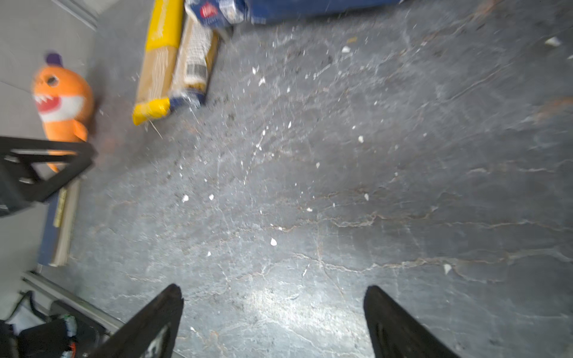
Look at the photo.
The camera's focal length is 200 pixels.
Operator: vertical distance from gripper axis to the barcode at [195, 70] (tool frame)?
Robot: up 3.5 inches
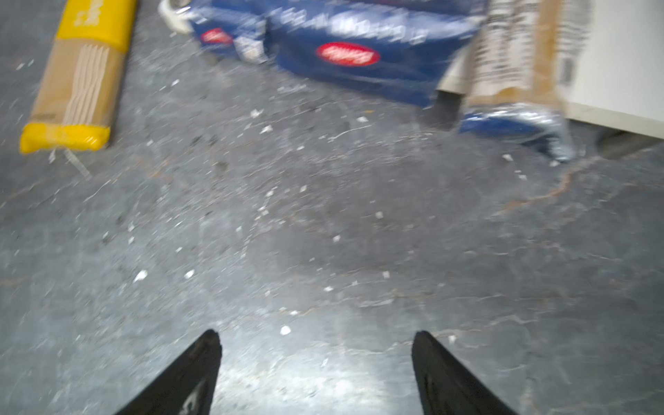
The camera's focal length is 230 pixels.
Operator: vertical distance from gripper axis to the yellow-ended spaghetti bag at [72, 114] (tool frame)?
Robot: up 2.3 inches
